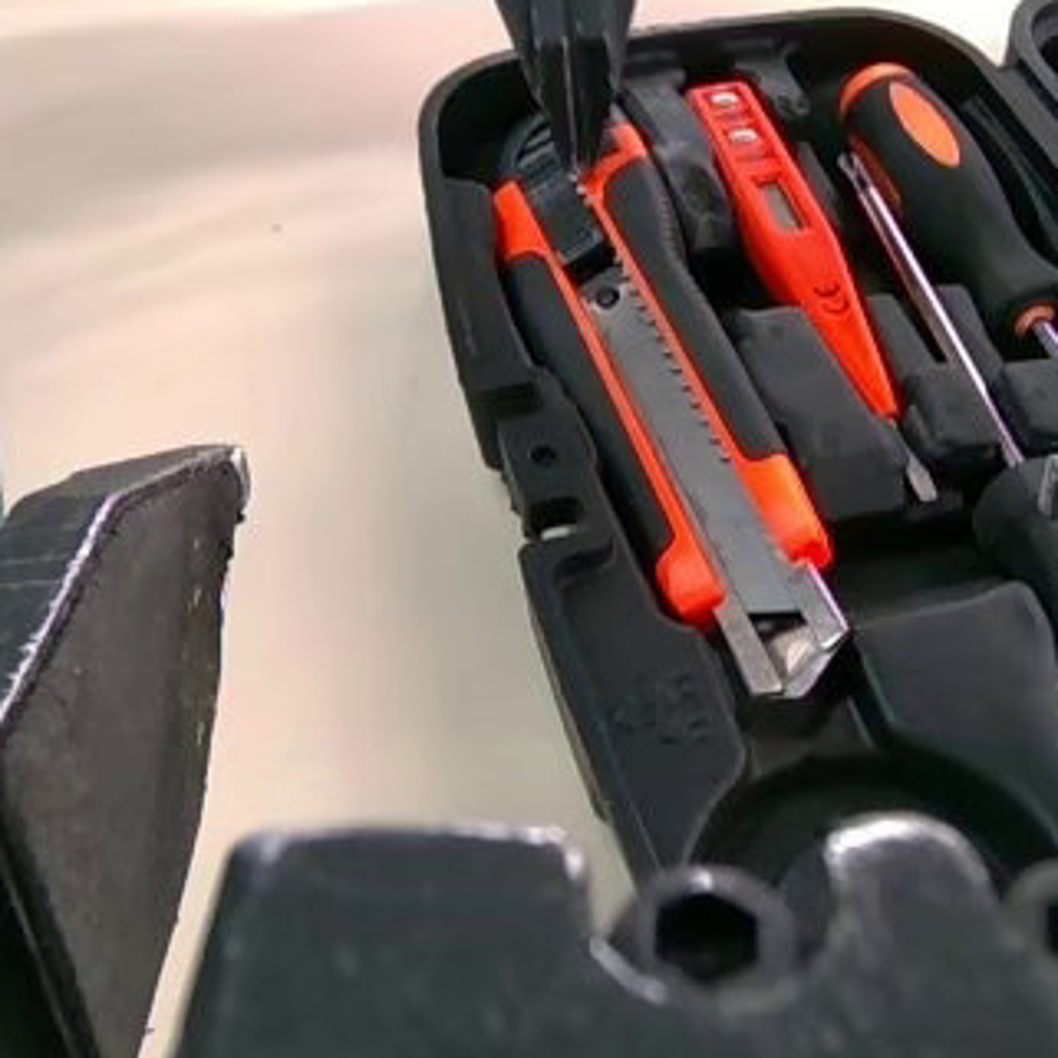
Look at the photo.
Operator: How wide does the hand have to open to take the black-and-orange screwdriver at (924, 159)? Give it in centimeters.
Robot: 2.1 centimeters
